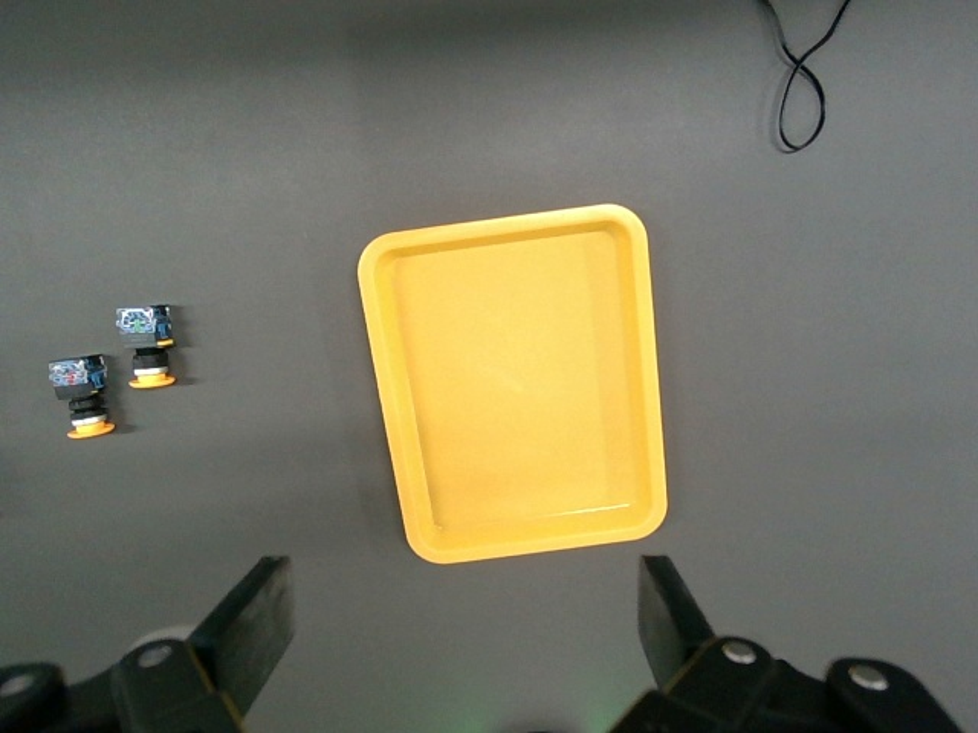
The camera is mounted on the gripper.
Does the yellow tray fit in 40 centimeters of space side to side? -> Yes.
